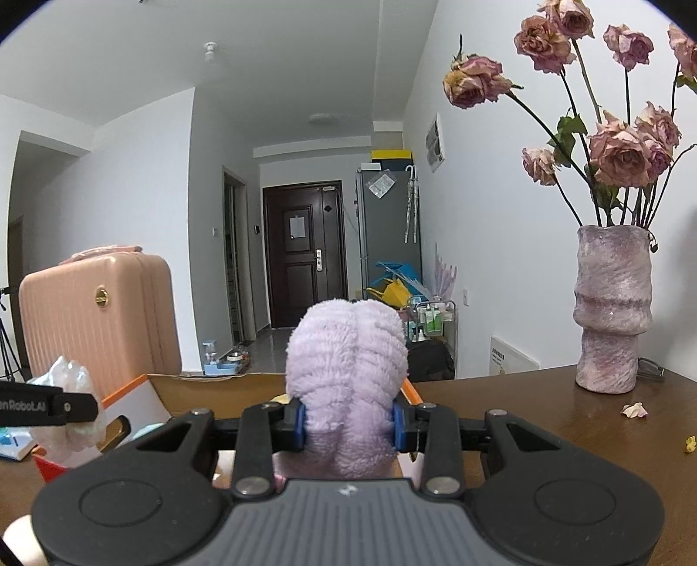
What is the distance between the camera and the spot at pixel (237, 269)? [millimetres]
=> 3741
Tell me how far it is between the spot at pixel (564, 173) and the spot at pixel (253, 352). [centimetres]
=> 348.2
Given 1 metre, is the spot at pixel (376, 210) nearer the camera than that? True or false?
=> false
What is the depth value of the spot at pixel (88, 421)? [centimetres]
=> 14.9
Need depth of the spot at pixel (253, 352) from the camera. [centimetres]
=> 361.6
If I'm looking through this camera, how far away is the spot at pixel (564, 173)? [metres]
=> 0.696
